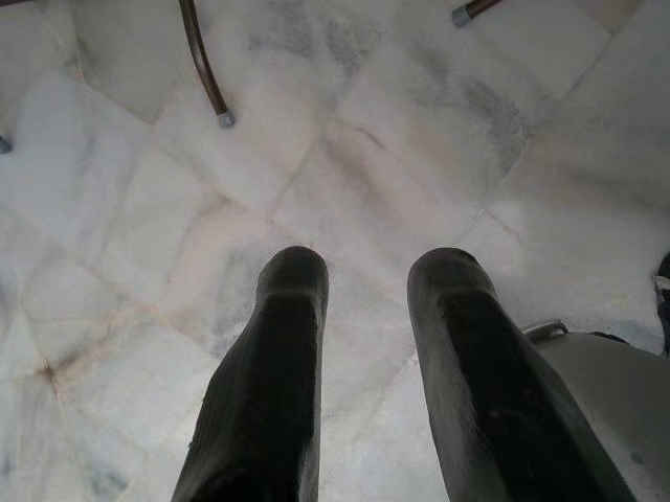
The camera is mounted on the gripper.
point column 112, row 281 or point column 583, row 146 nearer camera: point column 583, row 146
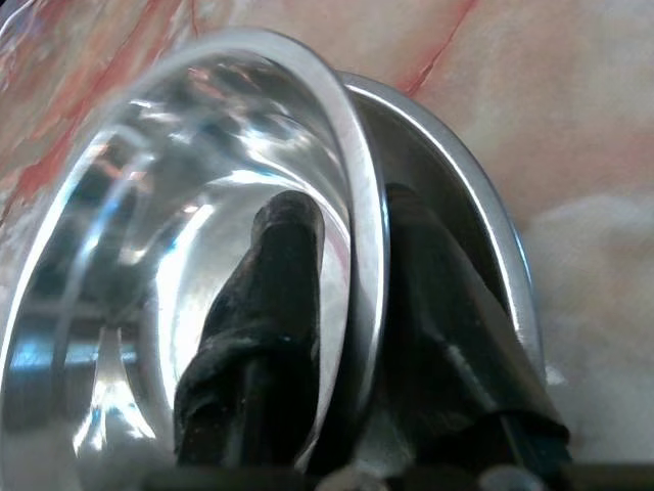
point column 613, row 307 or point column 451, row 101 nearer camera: point column 613, row 307
